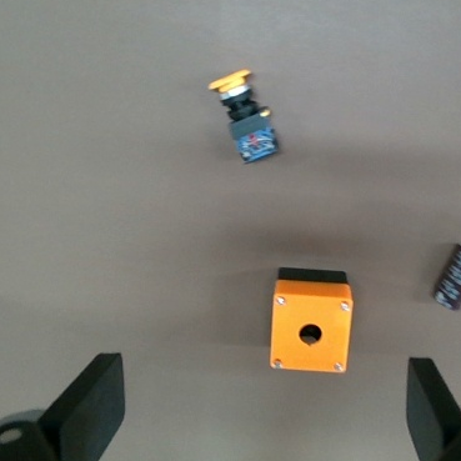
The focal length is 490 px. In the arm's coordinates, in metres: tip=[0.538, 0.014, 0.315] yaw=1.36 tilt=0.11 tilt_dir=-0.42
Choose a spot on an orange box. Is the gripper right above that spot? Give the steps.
Orange box: pixel (314, 304)
Where the gripper would land: (294, 181)
Gap right in the picture ~ 0.018 m
Gap up in the picture ~ -0.104 m
Picture right, in the arm's axes = (cos(yaw), sin(yaw)) = (cos(1.36), sin(1.36)) = (0.209, 0.978)
Picture up, in the arm's axes = (-sin(yaw), cos(yaw)) = (-0.978, 0.209)
Move = gap right * picture right + gap up * picture up = 0.018 * (0.209, 0.978) + (-0.104) * (-0.978, 0.209) = (0.105, -0.004) m
Target = tip + move = (0.538, 0.014) + (0.105, -0.004) = (0.643, 0.010) m
Length of the move = sqrt(0.105**2 + (-0.004)**2) = 0.105 m
Lined up (within 0.02 m)? 0.105 >= 0.02, so no
